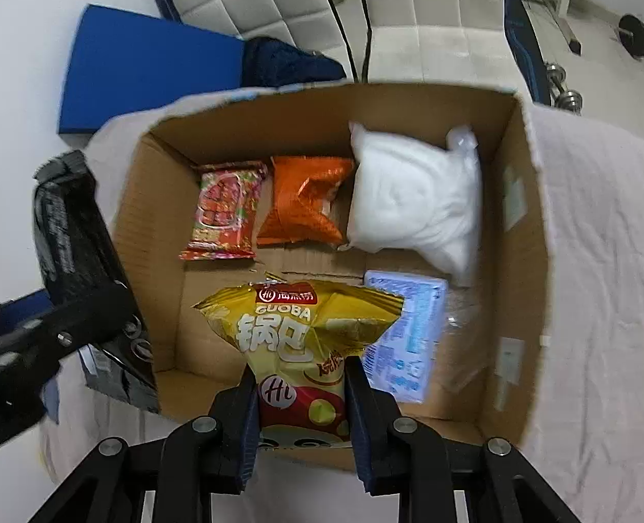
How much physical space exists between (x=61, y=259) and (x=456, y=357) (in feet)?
0.953

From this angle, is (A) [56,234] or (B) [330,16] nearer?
(A) [56,234]

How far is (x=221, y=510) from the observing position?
0.874 ft

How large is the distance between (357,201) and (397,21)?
2.688ft

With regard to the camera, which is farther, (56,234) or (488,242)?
(488,242)

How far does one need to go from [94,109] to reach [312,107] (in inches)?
19.82

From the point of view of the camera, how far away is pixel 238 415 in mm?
79

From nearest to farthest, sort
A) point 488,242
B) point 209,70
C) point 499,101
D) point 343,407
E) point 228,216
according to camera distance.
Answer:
1. point 343,407
2. point 499,101
3. point 488,242
4. point 228,216
5. point 209,70

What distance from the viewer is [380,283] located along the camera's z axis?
0.241 metres

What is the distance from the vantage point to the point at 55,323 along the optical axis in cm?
8.7

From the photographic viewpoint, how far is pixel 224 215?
303mm

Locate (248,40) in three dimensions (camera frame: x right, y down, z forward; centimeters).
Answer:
(-18.8, -61.1, 69.6)

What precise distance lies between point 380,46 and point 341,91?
700 mm

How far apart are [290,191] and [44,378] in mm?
227

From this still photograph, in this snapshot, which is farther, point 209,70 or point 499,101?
point 209,70

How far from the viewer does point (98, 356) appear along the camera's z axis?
134mm

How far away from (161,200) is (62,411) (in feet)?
1.380

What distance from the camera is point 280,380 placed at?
0.095 meters

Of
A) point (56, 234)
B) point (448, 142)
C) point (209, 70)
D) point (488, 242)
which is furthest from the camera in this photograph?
point (209, 70)

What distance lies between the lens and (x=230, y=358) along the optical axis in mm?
303

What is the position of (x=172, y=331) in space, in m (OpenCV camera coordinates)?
(-0.168, 0.077, 0.321)

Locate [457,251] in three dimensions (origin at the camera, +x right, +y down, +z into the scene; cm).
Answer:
(10.4, -0.9, 22.8)

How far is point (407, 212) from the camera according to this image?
22.0 cm
